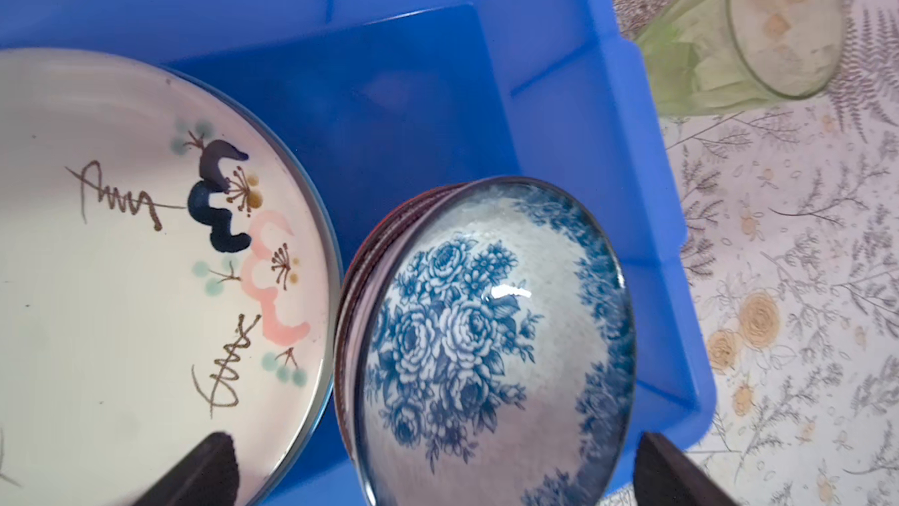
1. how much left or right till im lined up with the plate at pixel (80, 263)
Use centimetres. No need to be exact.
Left 15 cm
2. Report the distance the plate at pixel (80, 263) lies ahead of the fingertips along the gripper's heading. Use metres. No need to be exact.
0.10 m
